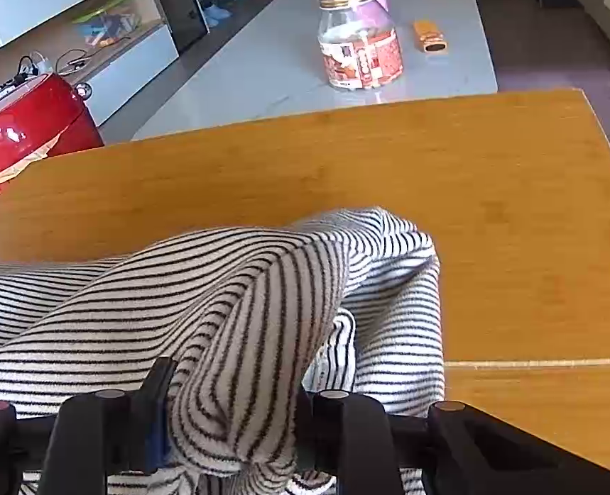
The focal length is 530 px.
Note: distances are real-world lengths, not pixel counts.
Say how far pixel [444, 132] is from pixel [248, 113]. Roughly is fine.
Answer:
49 centimeters
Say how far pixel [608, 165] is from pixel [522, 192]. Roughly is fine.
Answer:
7 centimeters
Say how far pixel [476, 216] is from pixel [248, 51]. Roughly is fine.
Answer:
94 centimeters
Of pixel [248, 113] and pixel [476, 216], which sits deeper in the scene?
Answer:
pixel [248, 113]
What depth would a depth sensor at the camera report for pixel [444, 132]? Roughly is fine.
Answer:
38 centimeters
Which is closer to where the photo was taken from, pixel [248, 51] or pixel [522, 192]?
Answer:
pixel [522, 192]
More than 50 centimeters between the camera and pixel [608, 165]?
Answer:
no
